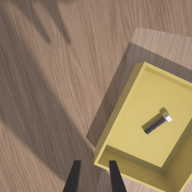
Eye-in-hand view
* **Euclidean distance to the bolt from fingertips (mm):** 195
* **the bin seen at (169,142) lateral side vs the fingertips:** right
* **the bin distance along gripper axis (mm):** 159
